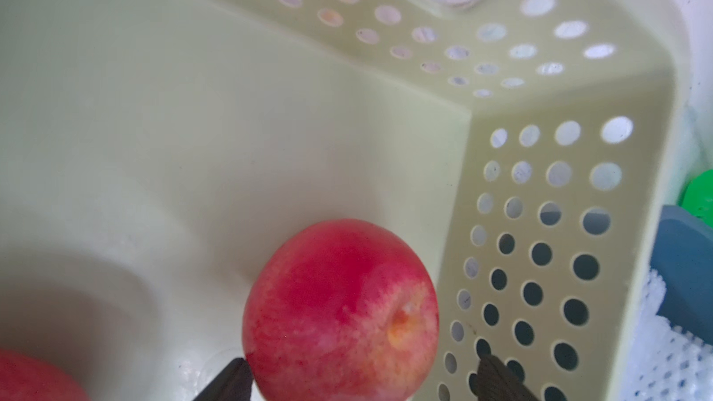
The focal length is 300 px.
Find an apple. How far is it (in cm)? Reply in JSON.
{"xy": [341, 325], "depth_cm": 8.1}
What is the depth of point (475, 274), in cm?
13.8
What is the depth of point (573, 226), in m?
0.104
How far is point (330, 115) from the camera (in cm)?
12.8
